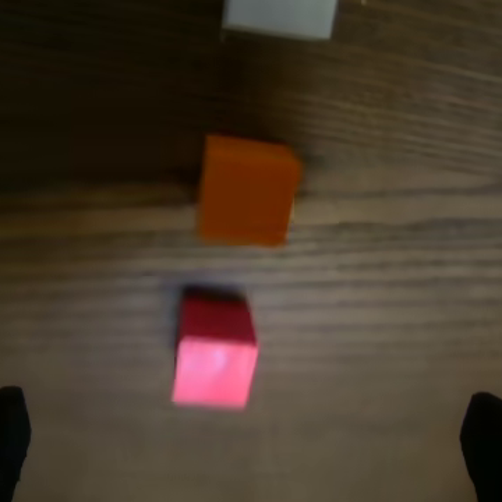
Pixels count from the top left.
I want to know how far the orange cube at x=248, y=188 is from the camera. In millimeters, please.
123 mm
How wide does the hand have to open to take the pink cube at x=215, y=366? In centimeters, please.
2.6 cm
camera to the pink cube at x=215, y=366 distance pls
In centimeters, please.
14.5 cm
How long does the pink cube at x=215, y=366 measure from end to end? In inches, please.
1.6 in
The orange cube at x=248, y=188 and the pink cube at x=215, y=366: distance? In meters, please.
0.059 m
